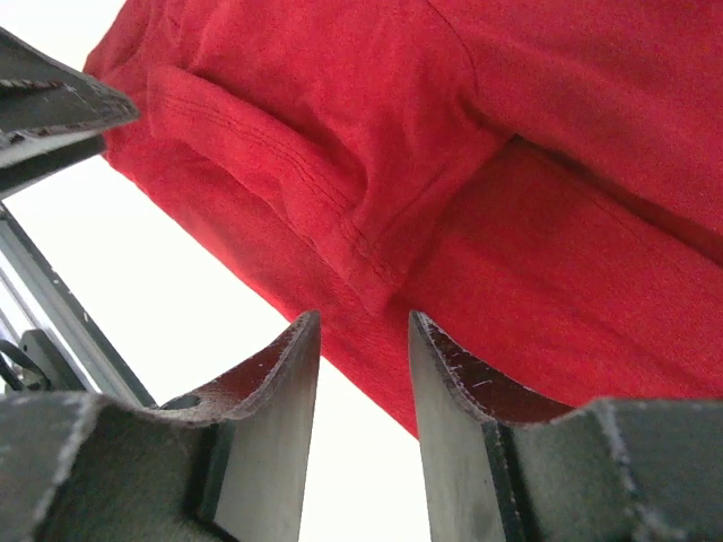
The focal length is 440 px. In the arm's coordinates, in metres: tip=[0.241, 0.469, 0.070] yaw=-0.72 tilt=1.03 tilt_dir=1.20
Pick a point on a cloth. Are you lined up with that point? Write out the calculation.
Cloth: at (498, 168)
Going straight down, the gripper lands at: (416, 307)
Gap right in the picture ≈ 0.036 m
Gap up in the picture ≈ 0.054 m
Picture right, in the arm's axes = (cos(yaw), sin(yaw)) = (cos(-0.72), sin(-0.72)) = (0.752, -0.659)
Picture up, in the arm's axes = (-sin(yaw), cos(yaw)) = (0.659, 0.752)
Move = gap right × picture right + gap up × picture up = 0.036 × (0.752, -0.659) + 0.054 × (0.659, 0.752) = (0.063, 0.017) m
Target = tip + move = (0.241, 0.469) + (0.063, 0.017) = (0.304, 0.486) m
Length of the move = √(0.063² + 0.017²) = 0.065 m
Lined up (within 0.02 m)? 0.065 ≥ 0.02, so no
